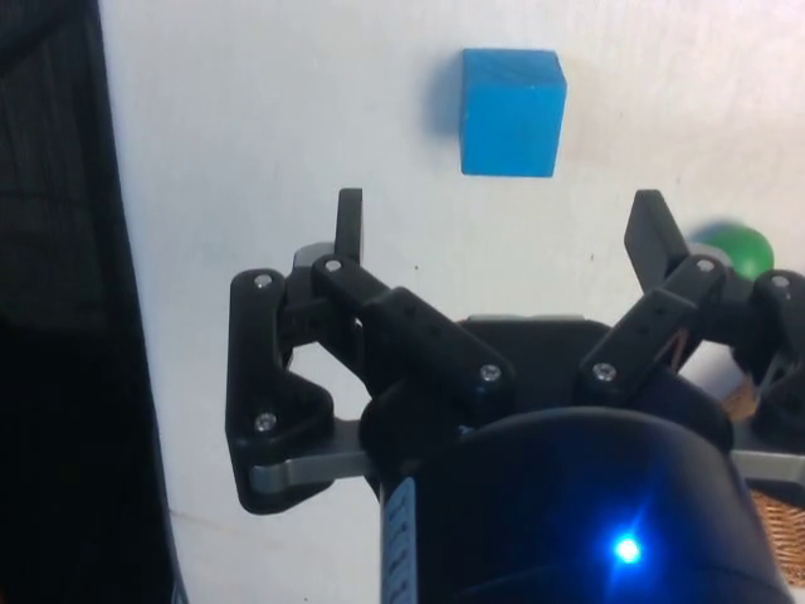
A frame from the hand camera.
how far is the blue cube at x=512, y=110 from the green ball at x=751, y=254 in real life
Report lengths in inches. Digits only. 7.0
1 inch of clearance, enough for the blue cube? nope
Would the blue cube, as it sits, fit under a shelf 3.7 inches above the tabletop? yep
